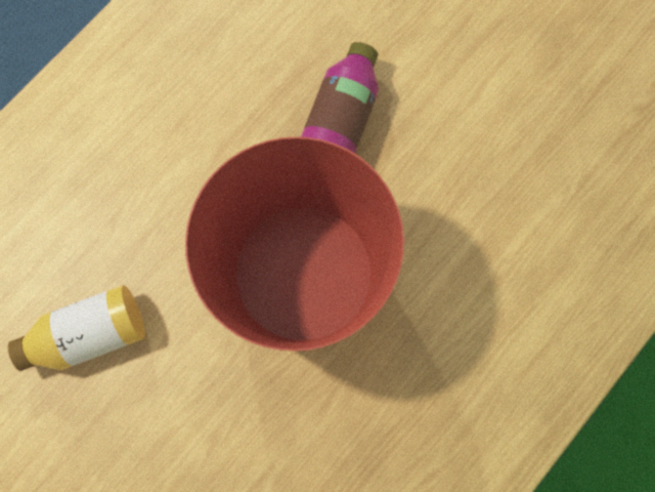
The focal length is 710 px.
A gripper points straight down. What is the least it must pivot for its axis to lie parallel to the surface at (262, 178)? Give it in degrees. 7
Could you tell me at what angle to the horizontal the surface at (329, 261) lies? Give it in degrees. 0
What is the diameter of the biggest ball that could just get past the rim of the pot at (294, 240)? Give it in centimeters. 17
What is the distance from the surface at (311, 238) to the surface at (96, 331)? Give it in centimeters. 22
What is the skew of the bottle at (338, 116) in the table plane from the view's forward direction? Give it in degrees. 24
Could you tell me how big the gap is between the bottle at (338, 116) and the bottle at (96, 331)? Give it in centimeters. 21
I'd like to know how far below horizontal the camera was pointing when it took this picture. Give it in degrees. 78
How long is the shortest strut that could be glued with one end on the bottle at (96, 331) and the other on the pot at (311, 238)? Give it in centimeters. 9
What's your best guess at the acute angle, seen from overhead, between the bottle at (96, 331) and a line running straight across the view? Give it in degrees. 21
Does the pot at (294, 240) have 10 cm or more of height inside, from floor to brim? yes
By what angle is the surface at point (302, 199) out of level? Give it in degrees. 81
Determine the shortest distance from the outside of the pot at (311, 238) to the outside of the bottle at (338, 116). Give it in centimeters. 4
